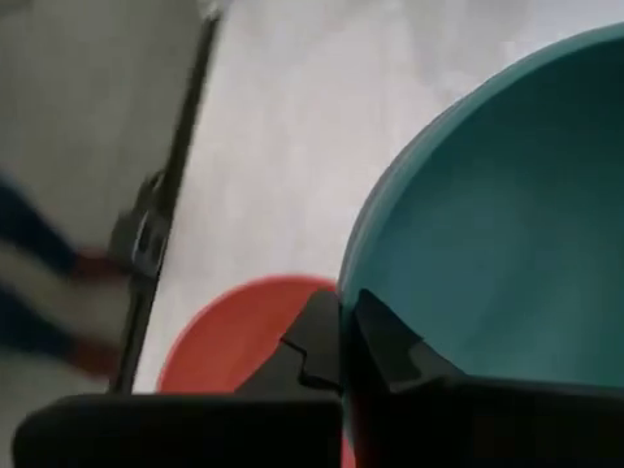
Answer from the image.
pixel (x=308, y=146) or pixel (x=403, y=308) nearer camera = pixel (x=403, y=308)
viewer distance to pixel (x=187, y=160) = 46.5 cm
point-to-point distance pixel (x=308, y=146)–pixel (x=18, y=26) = 196.6 cm
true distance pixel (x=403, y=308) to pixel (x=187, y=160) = 39.4 cm
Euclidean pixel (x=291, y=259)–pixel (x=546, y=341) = 28.1 cm
